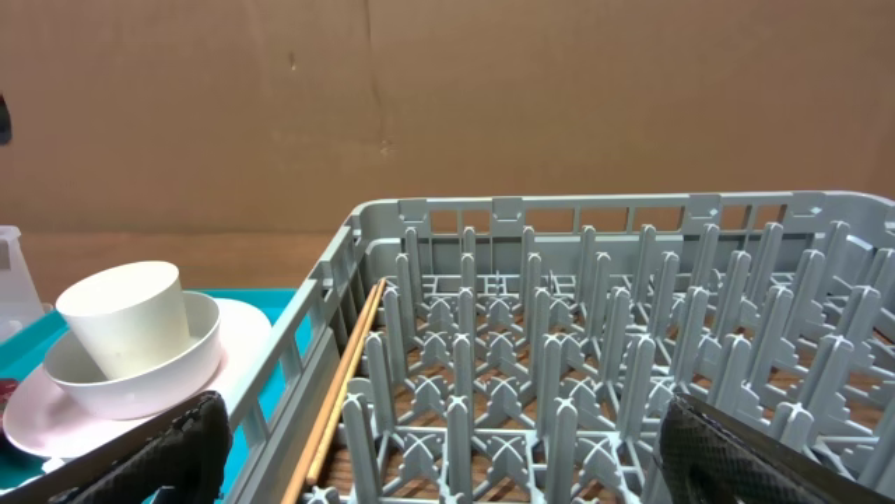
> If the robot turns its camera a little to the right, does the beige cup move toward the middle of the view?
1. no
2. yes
1. no
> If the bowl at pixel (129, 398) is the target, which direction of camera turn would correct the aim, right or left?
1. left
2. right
1. left
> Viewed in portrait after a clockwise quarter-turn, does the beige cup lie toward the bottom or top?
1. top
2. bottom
1. top
